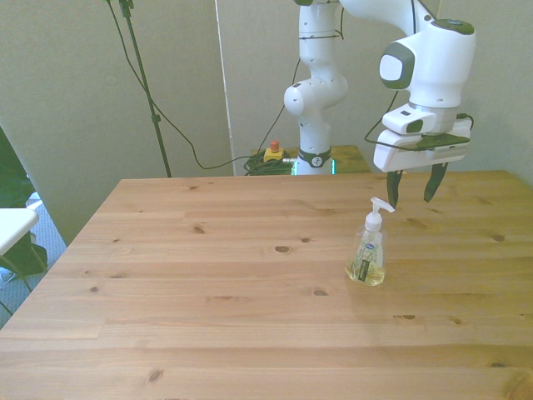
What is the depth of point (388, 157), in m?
0.616
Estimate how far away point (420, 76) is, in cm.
57.3
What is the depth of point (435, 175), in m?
0.689
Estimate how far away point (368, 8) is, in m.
0.721
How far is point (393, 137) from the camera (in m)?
0.598
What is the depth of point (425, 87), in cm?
57.3
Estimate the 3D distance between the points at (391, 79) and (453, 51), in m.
0.116
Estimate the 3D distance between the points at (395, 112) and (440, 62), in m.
0.109
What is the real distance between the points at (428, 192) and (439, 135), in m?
0.150
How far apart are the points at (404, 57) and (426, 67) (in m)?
0.052
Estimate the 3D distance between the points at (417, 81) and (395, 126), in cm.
8.6
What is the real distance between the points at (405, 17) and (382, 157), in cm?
34.3
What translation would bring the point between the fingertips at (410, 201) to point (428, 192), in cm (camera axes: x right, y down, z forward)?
3.9, -2.0, -0.2
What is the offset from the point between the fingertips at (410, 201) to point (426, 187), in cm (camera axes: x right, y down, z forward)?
3.7, -2.9, 0.1
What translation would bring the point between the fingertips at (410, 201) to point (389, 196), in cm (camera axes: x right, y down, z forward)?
-5.1, -1.1, -1.3
